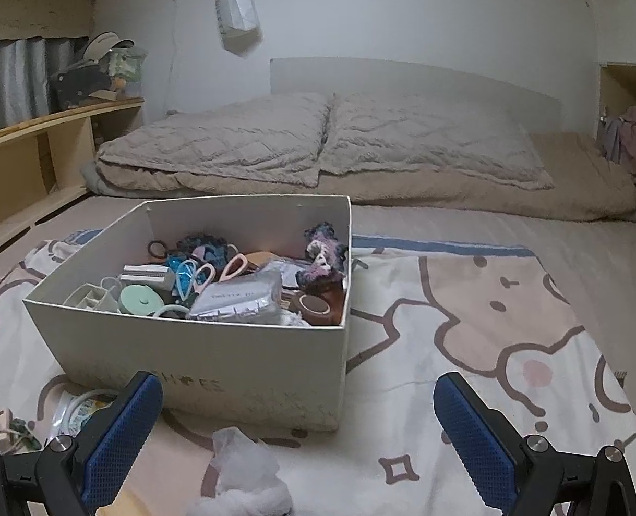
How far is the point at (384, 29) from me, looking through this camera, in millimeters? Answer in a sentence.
From where the picture was taken, the point at (384, 29) is about 932 mm away.
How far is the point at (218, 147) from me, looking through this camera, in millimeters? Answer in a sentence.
From where the picture was taken, the point at (218, 147) is about 836 mm away.
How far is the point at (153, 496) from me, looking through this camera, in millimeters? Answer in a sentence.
From where the picture was taken, the point at (153, 496) is about 166 mm away.
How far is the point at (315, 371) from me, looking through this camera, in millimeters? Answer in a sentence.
From where the picture was taken, the point at (315, 371) is about 203 mm away.
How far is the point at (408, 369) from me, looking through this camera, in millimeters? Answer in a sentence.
From where the picture was taken, the point at (408, 369) is about 292 mm away.
